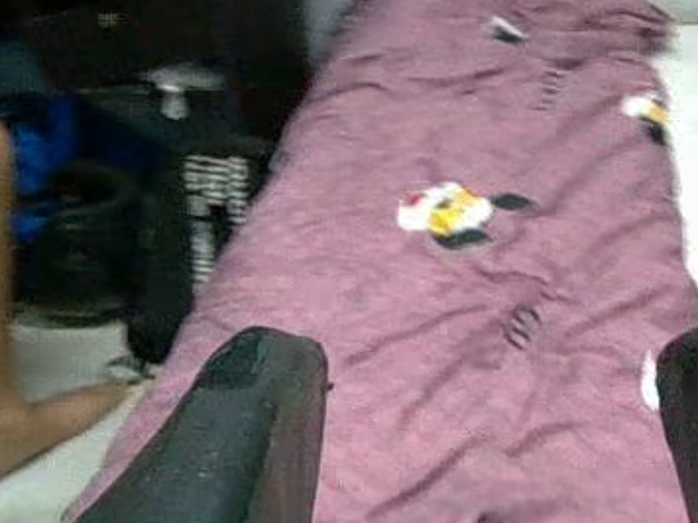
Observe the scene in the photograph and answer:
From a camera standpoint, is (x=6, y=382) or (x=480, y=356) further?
(x=6, y=382)

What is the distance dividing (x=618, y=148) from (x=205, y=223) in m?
0.623

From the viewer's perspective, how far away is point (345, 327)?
65.1 cm

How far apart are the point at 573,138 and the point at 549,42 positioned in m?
0.266

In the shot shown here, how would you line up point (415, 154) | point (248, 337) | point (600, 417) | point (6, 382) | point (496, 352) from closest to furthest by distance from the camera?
1. point (248, 337)
2. point (600, 417)
3. point (496, 352)
4. point (415, 154)
5. point (6, 382)

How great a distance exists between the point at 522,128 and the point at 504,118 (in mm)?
32

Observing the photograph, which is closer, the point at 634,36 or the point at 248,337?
the point at 248,337

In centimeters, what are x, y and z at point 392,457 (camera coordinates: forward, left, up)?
(52.5, -2.9, -13.0)

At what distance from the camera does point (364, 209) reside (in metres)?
0.813

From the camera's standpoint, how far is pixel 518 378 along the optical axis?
0.576 m

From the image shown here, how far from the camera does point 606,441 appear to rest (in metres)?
0.512

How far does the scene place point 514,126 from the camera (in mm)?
930

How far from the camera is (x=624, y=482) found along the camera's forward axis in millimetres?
481

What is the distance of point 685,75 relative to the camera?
109.6 cm

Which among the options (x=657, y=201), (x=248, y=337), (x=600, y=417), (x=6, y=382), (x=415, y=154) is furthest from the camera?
(x=6, y=382)

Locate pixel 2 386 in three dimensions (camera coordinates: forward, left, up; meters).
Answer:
(1.055, 0.436, -0.160)

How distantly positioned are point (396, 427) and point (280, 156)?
503mm

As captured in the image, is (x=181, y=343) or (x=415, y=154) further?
(x=415, y=154)

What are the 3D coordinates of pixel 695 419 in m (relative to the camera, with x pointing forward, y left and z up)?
(0.089, -0.040, -0.018)

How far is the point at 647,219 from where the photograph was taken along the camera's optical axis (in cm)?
74.1

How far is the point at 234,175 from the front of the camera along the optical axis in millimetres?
1203

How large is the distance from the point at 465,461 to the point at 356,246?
0.292m

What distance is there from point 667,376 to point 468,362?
50.6cm
